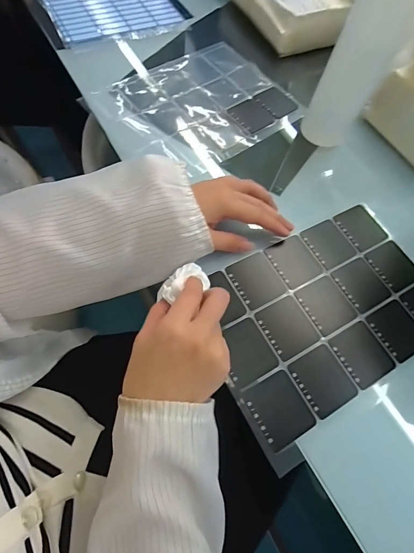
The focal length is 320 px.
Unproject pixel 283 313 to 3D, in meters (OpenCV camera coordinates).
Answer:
(0.080, 0.039, 0.334)

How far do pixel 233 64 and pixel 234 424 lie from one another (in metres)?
0.545

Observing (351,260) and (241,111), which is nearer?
(351,260)

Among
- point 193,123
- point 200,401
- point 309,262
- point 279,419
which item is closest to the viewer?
point 200,401

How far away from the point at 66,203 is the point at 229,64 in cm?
35.9

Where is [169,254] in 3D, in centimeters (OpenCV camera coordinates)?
(-3.8, -2.3, 31.6)

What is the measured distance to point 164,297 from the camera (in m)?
0.287

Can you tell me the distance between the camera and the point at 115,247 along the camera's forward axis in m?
0.306

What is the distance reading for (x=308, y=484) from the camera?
3.213 ft

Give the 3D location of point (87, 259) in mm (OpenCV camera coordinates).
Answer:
(-116, -17, 304)

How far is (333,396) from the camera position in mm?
305

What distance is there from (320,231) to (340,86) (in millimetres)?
180

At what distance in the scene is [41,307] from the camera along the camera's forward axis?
0.324m

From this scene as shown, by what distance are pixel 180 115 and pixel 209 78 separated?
98mm

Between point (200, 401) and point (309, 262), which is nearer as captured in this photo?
point (200, 401)

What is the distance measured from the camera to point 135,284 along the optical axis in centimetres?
33.7

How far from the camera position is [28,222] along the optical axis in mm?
310

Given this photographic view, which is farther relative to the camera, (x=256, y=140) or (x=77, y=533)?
(x=256, y=140)

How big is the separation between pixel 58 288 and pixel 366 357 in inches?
12.48

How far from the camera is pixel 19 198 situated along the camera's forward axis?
328mm

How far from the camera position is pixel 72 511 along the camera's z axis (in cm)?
28.4

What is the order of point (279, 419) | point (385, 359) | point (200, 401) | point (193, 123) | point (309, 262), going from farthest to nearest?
point (193, 123), point (309, 262), point (385, 359), point (279, 419), point (200, 401)

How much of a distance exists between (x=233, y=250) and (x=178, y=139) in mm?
181
